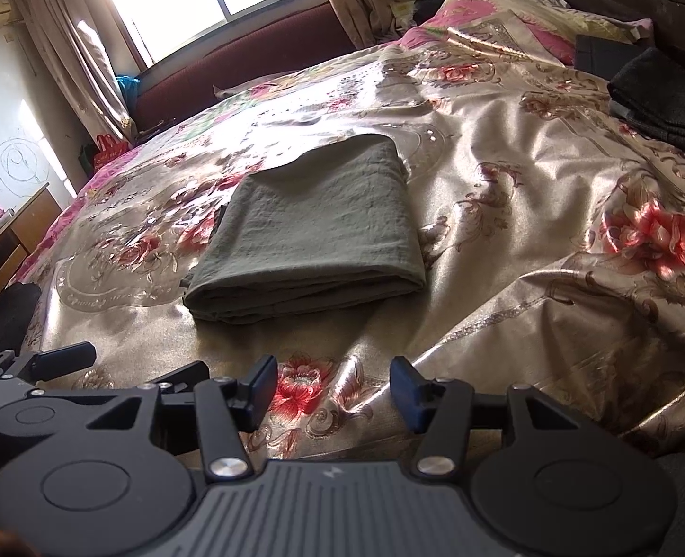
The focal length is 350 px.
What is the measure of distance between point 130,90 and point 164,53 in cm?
38.2

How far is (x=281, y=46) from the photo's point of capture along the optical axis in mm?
1854

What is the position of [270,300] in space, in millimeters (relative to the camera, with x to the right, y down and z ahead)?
(-52, 16, 253)

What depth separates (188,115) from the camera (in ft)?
6.61

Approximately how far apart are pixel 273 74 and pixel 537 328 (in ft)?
7.32

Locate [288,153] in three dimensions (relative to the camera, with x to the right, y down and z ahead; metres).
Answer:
(-0.083, -0.193, 0.520)

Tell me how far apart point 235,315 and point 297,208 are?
120 millimetres

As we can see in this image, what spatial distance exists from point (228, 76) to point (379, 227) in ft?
7.31

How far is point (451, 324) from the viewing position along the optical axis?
0.21m

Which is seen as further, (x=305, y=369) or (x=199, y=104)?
(x=199, y=104)

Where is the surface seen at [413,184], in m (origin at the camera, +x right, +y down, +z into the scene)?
(0.071, -0.094, 0.339)

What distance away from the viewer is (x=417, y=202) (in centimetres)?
31.1

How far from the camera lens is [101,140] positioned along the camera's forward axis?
1.98 m

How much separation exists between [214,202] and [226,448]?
1.522ft

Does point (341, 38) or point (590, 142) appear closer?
point (590, 142)

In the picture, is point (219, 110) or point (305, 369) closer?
point (305, 369)

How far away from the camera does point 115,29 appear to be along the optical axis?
66.00 inches

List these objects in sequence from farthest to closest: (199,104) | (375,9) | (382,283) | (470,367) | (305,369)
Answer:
(199,104)
(375,9)
(382,283)
(305,369)
(470,367)

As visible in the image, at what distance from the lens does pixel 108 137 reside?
6.442ft

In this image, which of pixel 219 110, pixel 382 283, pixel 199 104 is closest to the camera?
pixel 382 283

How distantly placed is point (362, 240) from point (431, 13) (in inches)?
59.19

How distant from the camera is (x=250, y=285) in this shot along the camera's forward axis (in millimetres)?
251

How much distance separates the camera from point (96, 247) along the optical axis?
0.52 metres
